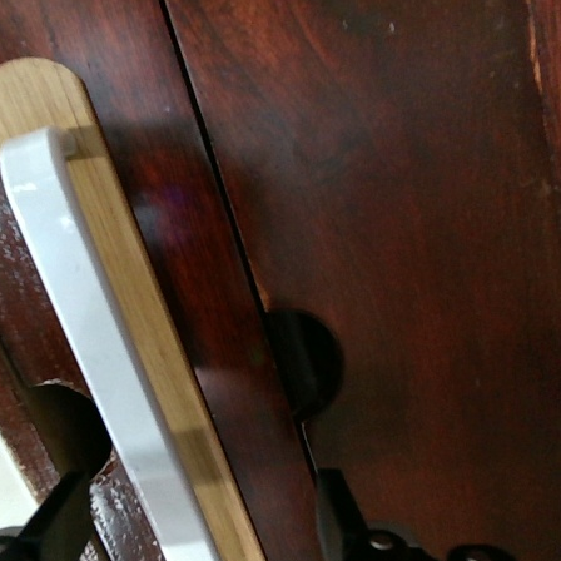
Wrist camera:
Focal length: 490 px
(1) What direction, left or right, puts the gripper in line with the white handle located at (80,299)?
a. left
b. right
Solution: a
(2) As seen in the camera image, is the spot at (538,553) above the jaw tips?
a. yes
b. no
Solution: b
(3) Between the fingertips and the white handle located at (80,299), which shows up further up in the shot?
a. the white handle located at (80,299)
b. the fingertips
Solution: a
